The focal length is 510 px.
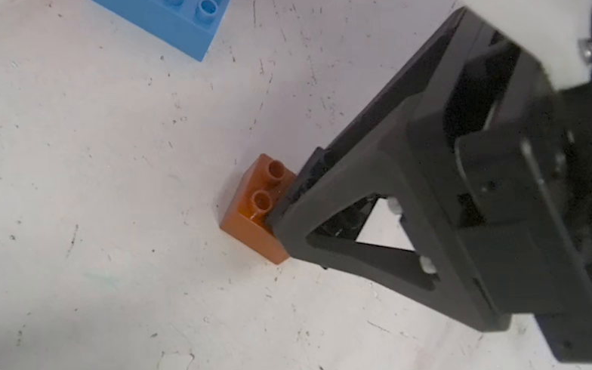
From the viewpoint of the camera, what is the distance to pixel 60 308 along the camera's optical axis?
175 mm

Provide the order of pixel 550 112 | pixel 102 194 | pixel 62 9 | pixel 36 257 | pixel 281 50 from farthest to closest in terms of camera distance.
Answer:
pixel 281 50 → pixel 62 9 → pixel 102 194 → pixel 36 257 → pixel 550 112

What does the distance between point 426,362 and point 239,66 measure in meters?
0.160

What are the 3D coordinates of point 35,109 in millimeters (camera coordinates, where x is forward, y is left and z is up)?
(200, 110, 30)

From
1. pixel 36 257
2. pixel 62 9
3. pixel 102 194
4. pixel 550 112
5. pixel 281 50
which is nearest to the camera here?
pixel 550 112

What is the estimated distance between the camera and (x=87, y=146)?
0.205 metres

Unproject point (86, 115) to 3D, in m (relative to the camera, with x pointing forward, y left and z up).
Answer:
(0.210, 0.091, 0.029)

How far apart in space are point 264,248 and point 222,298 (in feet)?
0.092

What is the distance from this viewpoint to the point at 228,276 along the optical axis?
0.701ft

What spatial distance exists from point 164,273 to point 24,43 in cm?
11.3

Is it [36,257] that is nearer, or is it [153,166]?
[36,257]

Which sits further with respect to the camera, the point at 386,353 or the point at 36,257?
the point at 386,353

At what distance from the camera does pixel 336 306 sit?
23.4 cm

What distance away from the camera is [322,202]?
183mm

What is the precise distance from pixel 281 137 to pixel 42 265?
127 millimetres

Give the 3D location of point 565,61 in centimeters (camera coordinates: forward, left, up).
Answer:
(14.4, -6.3, 2.7)

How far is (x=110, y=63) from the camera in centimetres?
22.6

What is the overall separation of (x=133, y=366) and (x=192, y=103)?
0.384 ft

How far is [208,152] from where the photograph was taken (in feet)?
0.764

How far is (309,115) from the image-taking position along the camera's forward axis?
0.887 feet

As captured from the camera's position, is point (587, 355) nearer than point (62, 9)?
Yes

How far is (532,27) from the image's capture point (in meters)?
0.139

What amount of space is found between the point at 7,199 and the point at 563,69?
0.182 meters
